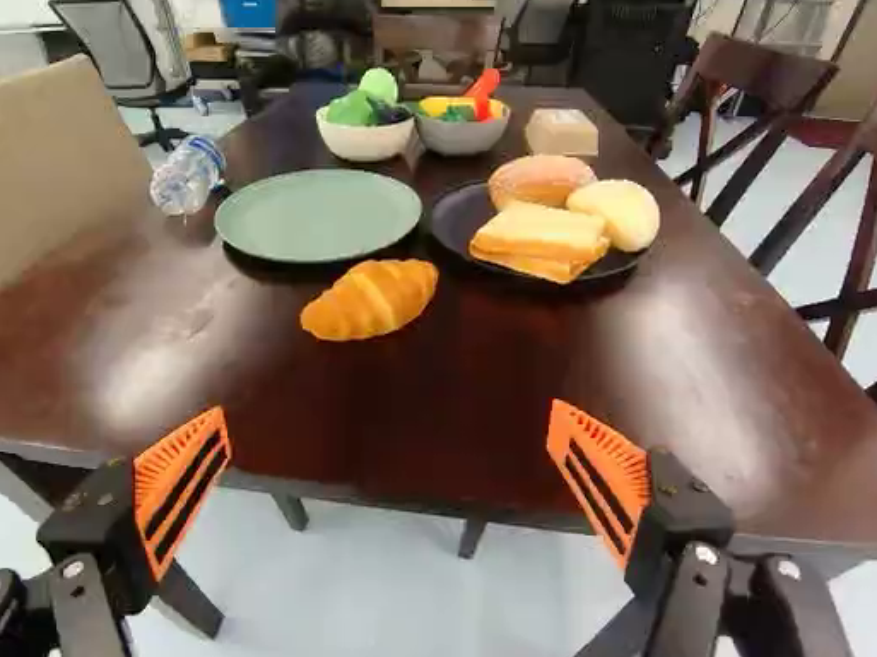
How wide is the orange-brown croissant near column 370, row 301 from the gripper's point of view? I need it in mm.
About 64 millimetres across.
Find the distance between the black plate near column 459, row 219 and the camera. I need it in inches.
20.2 inches or so.
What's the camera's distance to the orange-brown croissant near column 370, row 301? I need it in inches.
Estimated at 13.5 inches.
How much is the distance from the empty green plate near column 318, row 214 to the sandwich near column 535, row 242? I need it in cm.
Estimated: 28.1 centimetres.
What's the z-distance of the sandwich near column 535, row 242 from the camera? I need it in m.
Estimated at 0.388 metres.
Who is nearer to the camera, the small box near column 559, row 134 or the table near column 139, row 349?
The table is nearer.
